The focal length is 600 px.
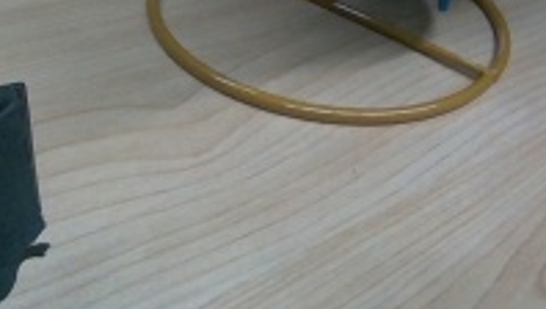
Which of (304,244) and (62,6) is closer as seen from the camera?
(304,244)

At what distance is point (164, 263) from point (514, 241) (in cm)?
10.1

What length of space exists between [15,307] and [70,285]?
0.044ft

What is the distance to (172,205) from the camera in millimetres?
177

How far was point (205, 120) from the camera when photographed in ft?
0.673

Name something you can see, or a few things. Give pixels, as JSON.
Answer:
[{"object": "yellow wire stand", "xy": [326, 23]}]

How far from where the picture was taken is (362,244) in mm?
174

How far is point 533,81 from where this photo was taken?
242 millimetres

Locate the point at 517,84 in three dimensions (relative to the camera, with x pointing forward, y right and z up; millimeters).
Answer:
(239, 97, 28)

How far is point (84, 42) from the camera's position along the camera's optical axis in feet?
0.759

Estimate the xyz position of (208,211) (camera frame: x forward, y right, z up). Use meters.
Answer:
(0.177, -0.019, -0.016)

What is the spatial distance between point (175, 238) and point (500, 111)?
0.131 meters

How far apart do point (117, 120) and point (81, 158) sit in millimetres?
20

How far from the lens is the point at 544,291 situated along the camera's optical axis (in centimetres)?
16.8

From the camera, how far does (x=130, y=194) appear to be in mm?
179

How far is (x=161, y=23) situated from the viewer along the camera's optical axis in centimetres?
23.9

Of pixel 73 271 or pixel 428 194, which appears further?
pixel 428 194
